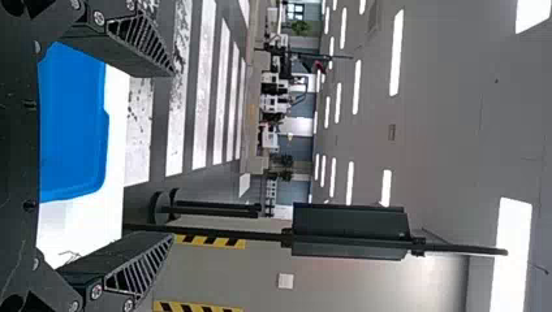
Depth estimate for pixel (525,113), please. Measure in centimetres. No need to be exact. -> 189
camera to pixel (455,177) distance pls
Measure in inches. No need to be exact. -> 104
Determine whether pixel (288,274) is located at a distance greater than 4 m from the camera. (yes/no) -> No
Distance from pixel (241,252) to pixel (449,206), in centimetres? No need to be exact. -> 201
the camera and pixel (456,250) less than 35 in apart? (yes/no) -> No
